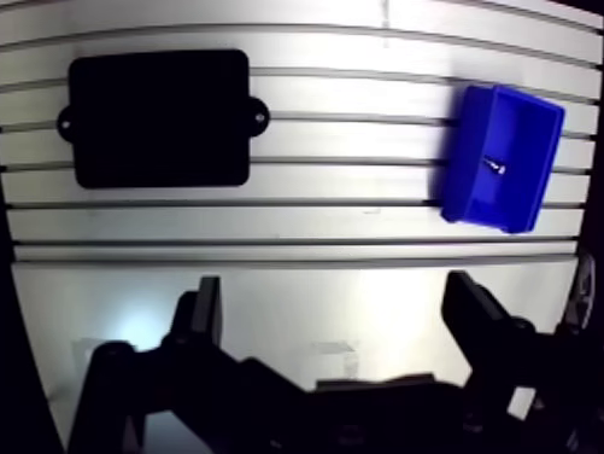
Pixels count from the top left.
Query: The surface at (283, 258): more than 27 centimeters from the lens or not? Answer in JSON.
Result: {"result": true}
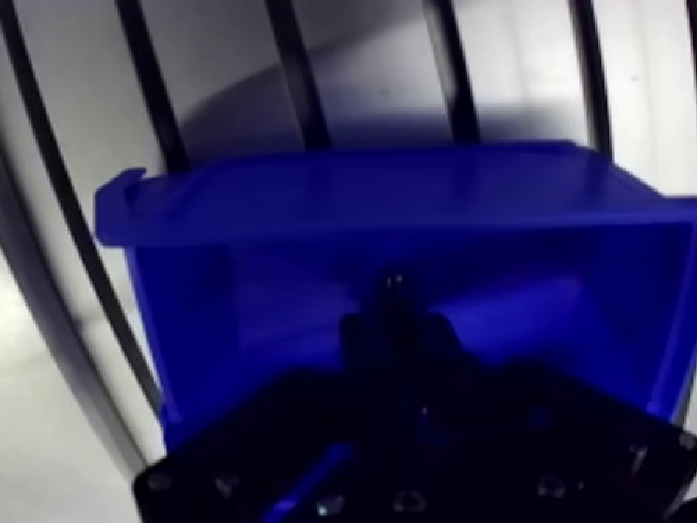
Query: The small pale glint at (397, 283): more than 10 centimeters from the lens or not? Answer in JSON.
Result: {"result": true}
